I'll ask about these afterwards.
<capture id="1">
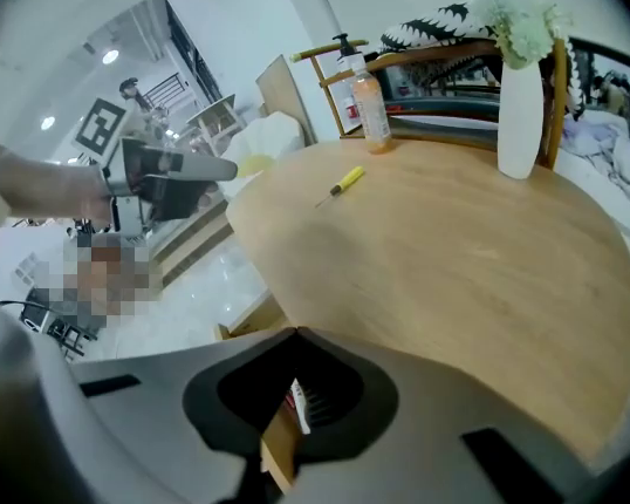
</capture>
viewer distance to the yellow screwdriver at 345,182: 34.8 centimetres
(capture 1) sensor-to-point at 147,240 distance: 159.3 centimetres
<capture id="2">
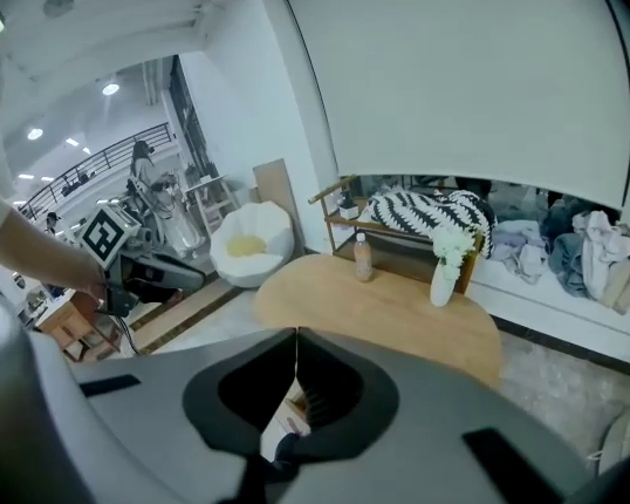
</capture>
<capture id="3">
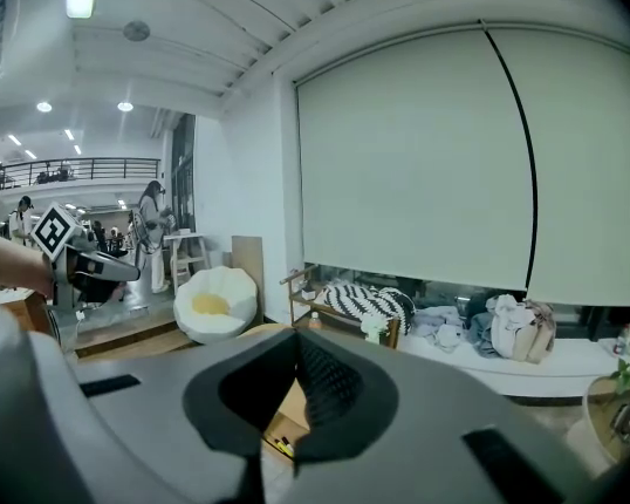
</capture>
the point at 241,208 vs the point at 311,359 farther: the point at 241,208
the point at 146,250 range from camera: 184.3 centimetres
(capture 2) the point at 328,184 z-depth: 129.5 centimetres
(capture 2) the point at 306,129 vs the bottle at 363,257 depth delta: 35.9 centimetres
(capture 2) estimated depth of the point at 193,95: 186.6 centimetres
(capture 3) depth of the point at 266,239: 169.8 centimetres
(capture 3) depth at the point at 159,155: 391.1 centimetres
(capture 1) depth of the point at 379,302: 18.7 centimetres
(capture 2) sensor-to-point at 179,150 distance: 383.9 centimetres
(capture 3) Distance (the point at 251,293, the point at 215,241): 122.4 centimetres
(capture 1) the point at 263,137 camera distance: 136.5 centimetres
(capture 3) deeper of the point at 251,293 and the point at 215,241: the point at 215,241
